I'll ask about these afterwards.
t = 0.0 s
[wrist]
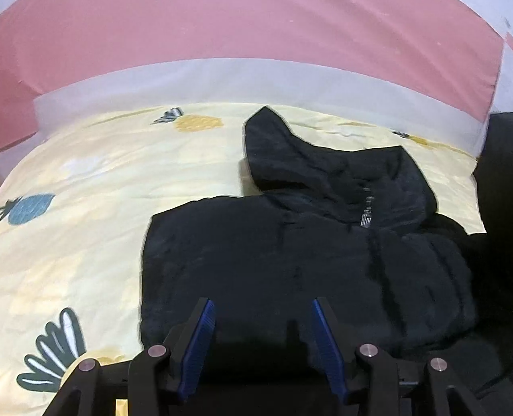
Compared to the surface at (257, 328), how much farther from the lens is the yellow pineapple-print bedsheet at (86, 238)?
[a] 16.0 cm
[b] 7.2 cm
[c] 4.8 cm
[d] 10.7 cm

d

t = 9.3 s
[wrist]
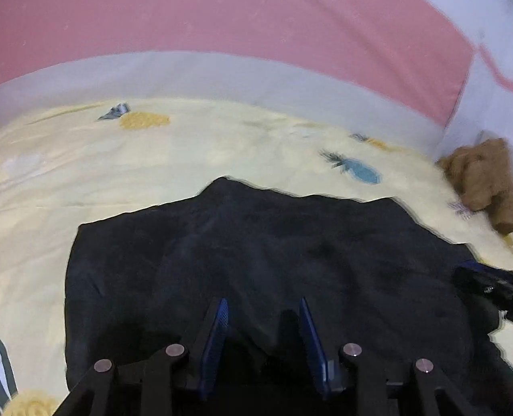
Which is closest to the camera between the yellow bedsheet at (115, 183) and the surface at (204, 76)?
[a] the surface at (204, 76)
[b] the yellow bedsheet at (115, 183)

b

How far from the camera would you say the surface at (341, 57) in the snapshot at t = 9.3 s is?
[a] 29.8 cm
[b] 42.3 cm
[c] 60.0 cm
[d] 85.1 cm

c

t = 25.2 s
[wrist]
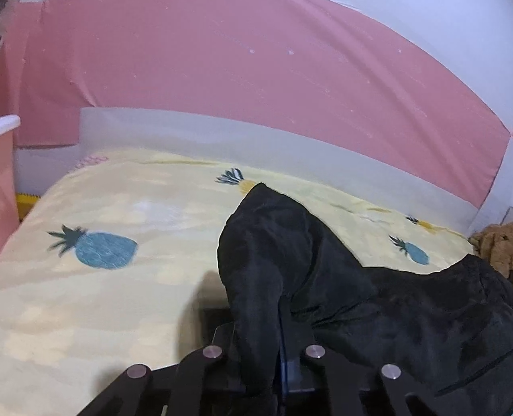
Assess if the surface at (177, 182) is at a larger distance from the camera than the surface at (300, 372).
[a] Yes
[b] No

a

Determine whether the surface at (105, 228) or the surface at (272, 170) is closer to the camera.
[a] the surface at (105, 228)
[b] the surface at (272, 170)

a

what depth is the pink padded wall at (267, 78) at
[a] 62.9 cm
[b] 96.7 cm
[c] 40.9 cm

a

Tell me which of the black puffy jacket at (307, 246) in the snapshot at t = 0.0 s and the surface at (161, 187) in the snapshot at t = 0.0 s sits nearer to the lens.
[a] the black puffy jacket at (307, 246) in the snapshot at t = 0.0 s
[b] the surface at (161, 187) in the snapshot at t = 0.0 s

a

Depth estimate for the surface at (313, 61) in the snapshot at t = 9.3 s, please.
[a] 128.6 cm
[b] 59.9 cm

b

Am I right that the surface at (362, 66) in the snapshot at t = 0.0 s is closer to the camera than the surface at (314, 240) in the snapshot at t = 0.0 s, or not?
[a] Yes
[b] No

b

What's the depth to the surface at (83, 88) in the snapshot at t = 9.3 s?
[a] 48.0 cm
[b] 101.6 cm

a

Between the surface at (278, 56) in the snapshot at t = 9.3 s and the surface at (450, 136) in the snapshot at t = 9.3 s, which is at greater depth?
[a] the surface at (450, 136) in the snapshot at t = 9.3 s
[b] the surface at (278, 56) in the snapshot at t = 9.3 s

a

